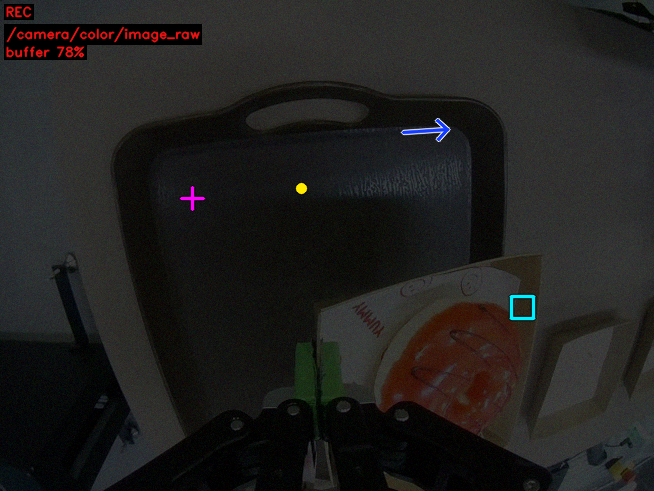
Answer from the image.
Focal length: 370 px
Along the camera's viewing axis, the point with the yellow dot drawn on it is 26.9 centimetres out.
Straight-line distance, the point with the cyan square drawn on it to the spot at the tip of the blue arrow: 14.5 centimetres.
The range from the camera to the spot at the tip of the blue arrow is 26.2 centimetres.
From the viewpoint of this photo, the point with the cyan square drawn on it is 19.2 centimetres away.
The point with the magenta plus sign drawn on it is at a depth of 26.5 centimetres.
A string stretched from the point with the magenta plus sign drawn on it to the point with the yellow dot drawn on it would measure 8.3 centimetres.
